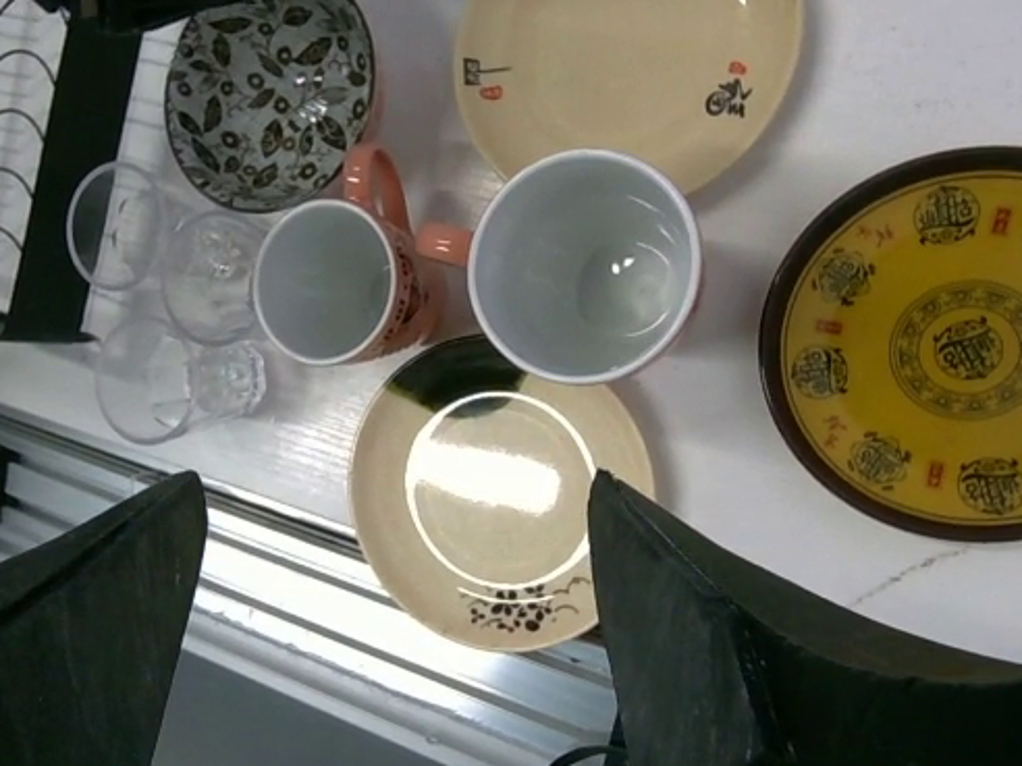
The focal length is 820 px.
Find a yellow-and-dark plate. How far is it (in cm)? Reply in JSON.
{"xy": [925, 368], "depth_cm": 33.0}
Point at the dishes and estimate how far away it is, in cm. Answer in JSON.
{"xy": [395, 503], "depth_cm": 42.2}
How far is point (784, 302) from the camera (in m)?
0.341
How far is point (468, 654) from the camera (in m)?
0.415
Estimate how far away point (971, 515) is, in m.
0.320
